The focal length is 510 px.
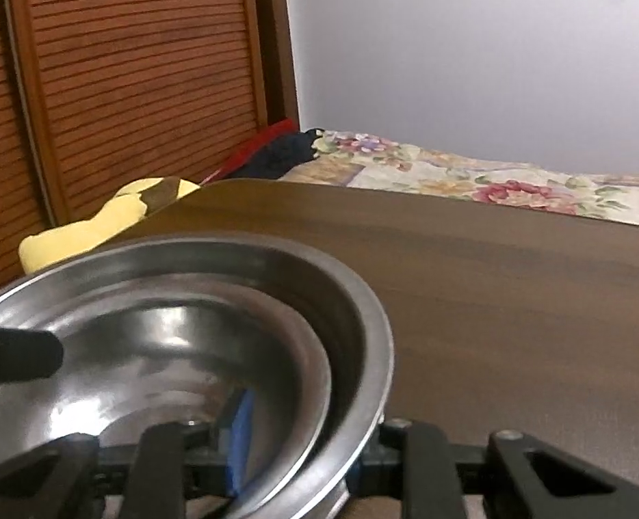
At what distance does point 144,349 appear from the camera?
188mm

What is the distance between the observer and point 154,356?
186 mm

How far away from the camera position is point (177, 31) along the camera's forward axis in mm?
1057

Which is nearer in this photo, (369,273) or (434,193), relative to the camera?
(369,273)

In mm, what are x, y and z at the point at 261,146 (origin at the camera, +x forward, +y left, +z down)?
(1336, 154, -305)

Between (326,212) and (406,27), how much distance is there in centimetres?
193.7

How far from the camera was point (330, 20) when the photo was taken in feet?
7.247

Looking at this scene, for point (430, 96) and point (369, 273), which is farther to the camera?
point (430, 96)

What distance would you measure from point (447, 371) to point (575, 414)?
0.069 m

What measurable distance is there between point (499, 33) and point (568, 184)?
984 millimetres

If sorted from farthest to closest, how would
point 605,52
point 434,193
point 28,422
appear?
point 605,52, point 434,193, point 28,422

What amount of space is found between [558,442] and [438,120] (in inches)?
85.22

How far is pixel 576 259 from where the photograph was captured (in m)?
0.330

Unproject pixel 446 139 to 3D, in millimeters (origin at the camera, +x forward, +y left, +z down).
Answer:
(2207, -577, -548)

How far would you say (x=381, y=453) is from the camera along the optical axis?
98 millimetres

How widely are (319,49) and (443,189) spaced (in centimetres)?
138.5

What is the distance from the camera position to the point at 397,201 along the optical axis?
451mm

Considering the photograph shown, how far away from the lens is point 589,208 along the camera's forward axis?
108.0cm

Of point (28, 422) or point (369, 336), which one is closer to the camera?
point (369, 336)

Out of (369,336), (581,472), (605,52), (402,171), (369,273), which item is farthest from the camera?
(605,52)

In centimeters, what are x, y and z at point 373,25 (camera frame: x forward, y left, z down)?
(212.7, -25.5, -106.6)

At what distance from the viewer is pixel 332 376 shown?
13.9 centimetres

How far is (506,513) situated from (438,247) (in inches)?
11.87
